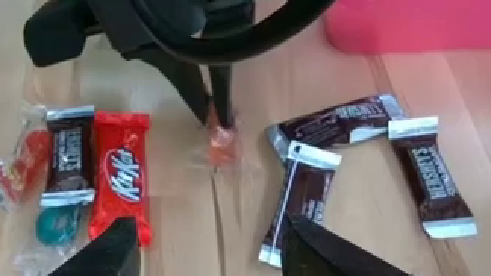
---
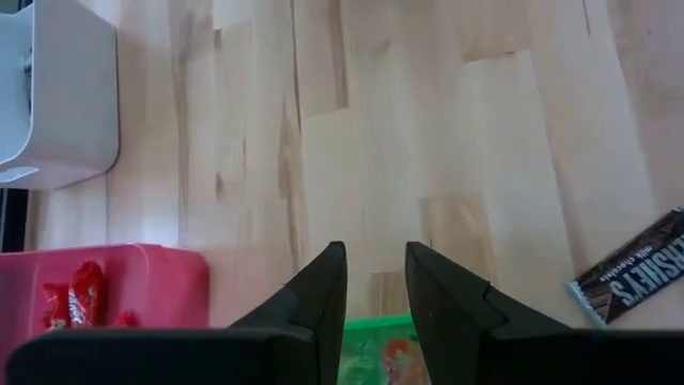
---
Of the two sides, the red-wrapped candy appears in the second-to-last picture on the left.
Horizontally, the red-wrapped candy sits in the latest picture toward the left.
